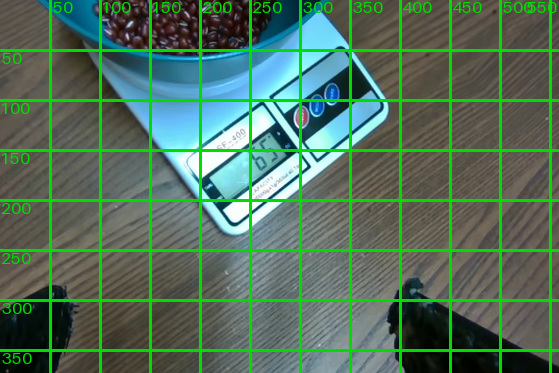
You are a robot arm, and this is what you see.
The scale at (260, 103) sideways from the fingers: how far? 1.6 cm right
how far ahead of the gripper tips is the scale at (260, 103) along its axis 15.9 cm
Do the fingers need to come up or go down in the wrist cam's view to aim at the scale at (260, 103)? up
